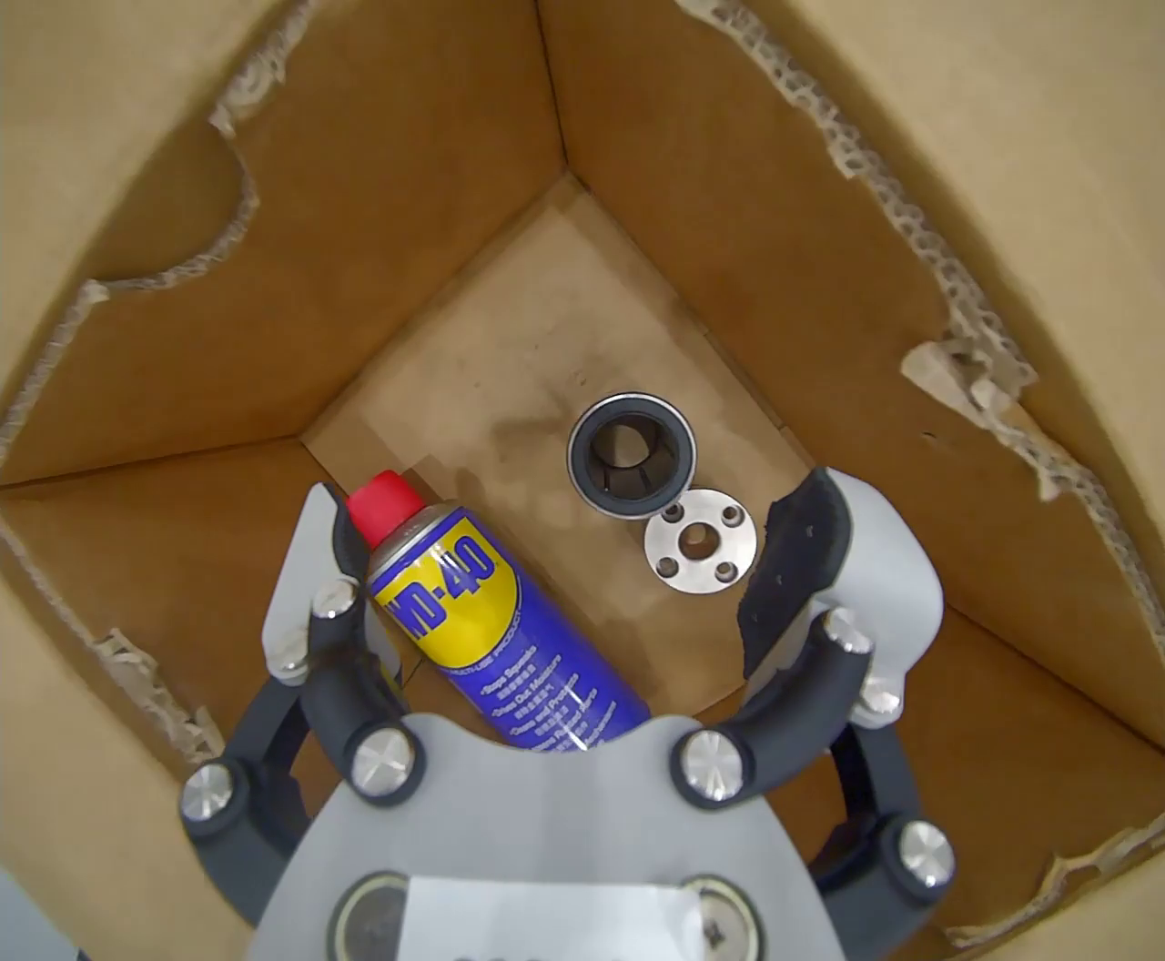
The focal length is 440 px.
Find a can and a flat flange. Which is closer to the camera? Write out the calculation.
Can: pixel (491, 620), depth: about 20.2 cm
Flat flange: pixel (700, 541), depth: about 22.7 cm
Comparison: 20.2 < 22.7
Closer: can
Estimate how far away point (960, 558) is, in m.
0.151
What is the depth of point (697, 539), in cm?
22.7
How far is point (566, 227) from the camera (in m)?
0.225
